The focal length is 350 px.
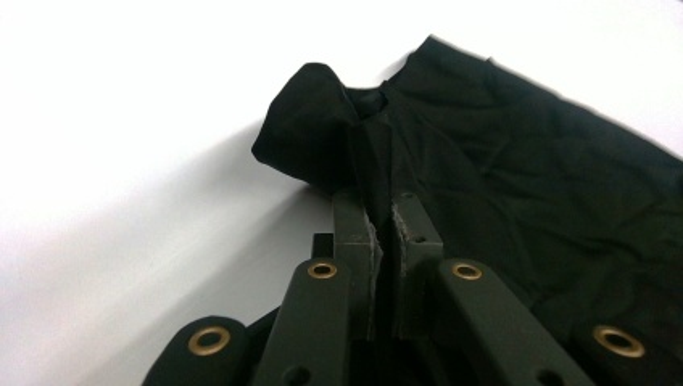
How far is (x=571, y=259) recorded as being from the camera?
4.86 inches

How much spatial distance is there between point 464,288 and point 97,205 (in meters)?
0.12

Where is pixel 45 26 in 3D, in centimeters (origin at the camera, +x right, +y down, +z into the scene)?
(-13.7, -7.7, 16.2)

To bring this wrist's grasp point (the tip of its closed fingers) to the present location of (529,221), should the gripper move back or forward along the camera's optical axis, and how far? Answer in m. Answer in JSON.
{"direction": "forward", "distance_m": 0.022}

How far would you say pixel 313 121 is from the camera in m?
0.10

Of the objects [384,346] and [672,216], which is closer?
[384,346]

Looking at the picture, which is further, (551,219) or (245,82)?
(245,82)

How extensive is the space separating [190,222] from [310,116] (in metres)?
0.06

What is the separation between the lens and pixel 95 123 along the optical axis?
140 mm

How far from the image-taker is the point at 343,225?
0.283 ft

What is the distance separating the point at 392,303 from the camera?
0.279 feet

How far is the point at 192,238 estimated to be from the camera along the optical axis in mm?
124

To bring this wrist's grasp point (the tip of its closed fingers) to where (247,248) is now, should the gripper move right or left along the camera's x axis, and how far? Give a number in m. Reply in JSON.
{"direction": "left", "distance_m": 0.044}

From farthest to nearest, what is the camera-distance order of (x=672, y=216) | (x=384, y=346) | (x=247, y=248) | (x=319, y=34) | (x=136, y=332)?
(x=319, y=34)
(x=672, y=216)
(x=247, y=248)
(x=136, y=332)
(x=384, y=346)

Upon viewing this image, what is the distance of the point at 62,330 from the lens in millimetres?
102

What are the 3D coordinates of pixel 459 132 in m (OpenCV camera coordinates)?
(0.057, -0.028, 0.165)

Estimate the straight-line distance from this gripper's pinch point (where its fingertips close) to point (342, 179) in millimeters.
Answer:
15

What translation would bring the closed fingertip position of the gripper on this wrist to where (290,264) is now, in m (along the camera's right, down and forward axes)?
(-0.029, 0.020, 0.015)

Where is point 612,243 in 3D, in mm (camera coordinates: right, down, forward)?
(106, 20, 134)

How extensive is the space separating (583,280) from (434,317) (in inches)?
3.02

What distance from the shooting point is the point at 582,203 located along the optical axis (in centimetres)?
14.8

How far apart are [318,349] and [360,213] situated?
0.152 ft

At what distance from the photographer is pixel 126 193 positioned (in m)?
0.13

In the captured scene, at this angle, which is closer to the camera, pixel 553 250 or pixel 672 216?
pixel 553 250

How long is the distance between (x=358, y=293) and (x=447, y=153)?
0.09m

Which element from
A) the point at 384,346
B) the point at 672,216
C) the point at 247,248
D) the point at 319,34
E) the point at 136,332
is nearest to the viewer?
the point at 384,346

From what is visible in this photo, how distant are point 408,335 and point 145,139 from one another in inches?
4.94
